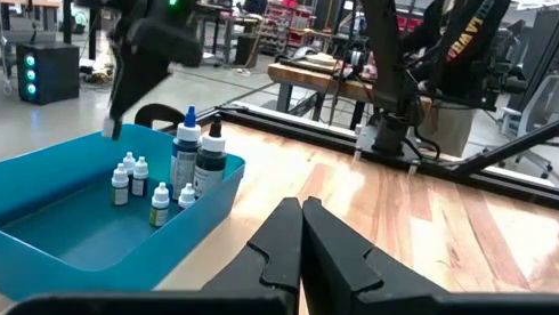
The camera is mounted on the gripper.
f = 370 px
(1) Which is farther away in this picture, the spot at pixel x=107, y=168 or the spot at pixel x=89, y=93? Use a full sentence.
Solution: Of the spot at pixel x=107, y=168 and the spot at pixel x=89, y=93, the more distant from the viewpoint is the spot at pixel x=89, y=93.
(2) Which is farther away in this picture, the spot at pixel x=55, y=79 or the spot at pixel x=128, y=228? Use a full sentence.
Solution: Of the spot at pixel x=55, y=79 and the spot at pixel x=128, y=228, the more distant from the viewpoint is the spot at pixel x=55, y=79.
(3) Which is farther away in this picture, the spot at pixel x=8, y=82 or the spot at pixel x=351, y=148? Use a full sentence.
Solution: Of the spot at pixel x=8, y=82 and the spot at pixel x=351, y=148, the more distant from the viewpoint is the spot at pixel x=8, y=82.
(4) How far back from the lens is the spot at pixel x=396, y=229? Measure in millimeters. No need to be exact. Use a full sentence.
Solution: The estimated depth of the spot at pixel x=396, y=229 from the camera is 502 mm.
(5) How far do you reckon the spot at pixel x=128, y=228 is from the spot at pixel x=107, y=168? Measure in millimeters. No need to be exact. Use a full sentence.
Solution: The distance of the spot at pixel x=128, y=228 from the spot at pixel x=107, y=168 is about 121 mm.
